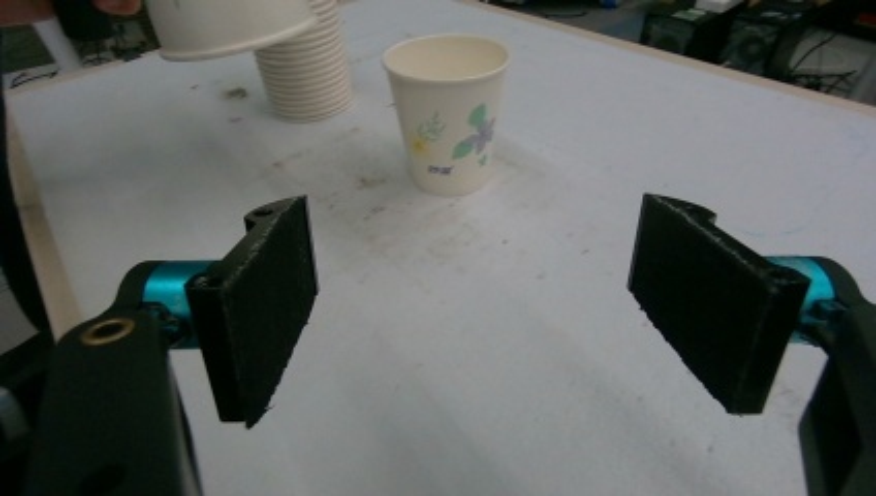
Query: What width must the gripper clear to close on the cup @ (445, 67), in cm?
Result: approx. 5.8 centimetres
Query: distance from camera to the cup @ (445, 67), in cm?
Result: approx. 28.6 centimetres
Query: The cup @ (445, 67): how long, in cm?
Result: approx. 9.7 centimetres
